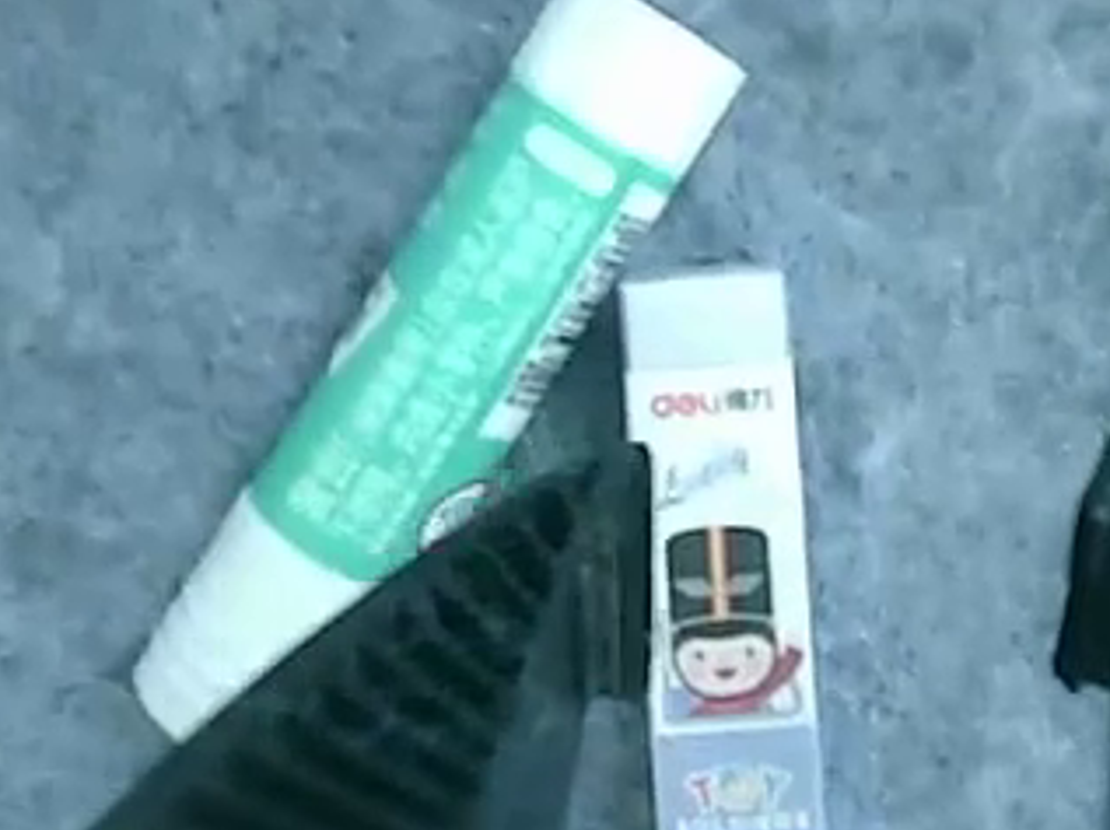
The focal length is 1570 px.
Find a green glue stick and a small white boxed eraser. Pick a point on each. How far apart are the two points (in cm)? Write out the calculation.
Green glue stick: at (463, 348), depth ≈ 14.7 cm
Small white boxed eraser: at (726, 628), depth ≈ 14.2 cm
Gap across the image ≈ 3.5 cm
Depth gap = 14.7 - 14.2 = 0.5 cm
Distance = √(gap across the image² + depth gap²) = √(3.5² + 0.5²) = 3.5 cm
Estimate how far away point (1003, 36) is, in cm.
16.0
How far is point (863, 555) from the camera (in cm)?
16.0
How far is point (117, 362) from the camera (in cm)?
16.2
